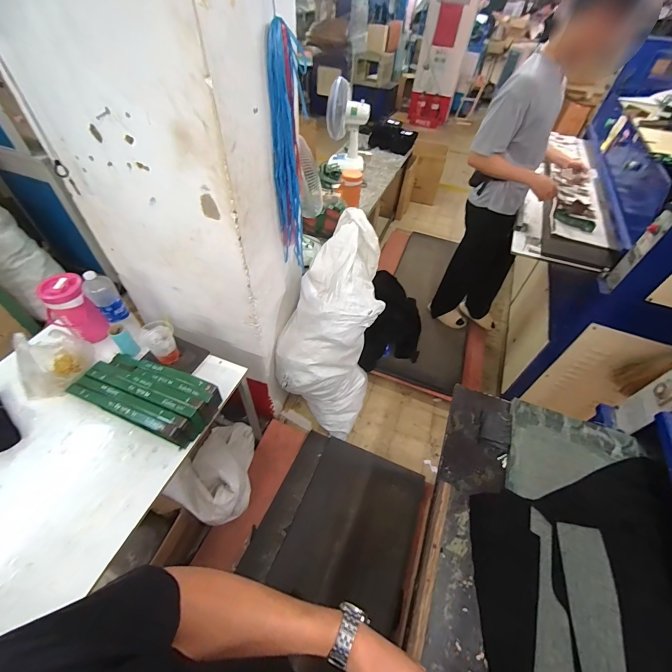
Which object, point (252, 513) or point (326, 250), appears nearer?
point (326, 250)

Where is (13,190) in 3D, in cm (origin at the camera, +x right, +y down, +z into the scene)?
(-202.1, -90.9, 200.6)

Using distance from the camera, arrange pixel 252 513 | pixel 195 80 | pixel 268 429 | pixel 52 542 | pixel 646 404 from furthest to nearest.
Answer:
pixel 268 429
pixel 252 513
pixel 52 542
pixel 646 404
pixel 195 80

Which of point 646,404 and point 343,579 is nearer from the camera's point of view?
point 646,404

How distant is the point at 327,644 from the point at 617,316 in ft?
4.873

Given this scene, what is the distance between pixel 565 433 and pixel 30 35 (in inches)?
58.38

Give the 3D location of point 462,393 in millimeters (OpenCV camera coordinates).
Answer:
(338, 155, 858)

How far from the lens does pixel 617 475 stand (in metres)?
0.684

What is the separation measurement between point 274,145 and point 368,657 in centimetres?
113.4

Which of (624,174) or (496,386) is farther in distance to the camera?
(496,386)

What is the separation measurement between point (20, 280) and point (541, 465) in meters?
2.696

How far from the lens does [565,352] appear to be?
1.450 meters

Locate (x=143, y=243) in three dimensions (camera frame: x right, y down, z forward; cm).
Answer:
(-67.3, -32.3, 112.1)

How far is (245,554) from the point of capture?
4.364 ft

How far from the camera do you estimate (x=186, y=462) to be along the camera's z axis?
149.2cm

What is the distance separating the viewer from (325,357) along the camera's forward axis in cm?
140.2

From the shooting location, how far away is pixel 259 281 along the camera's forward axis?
3.892 ft

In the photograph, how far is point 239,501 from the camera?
4.321 ft

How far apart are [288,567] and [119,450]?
0.823m

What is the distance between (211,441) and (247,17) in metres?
1.574

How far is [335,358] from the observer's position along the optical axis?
1.430 metres

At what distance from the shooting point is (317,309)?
1287 mm

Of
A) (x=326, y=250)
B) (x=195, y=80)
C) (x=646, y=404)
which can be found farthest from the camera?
(x=326, y=250)
